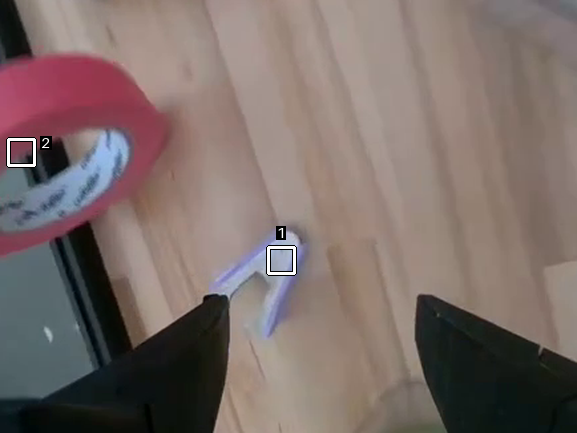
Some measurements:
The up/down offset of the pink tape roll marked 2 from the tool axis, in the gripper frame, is 31 millimeters up.
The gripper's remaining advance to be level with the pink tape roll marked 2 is 75 millimeters.
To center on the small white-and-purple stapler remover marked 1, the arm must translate left.
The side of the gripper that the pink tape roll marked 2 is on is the left.
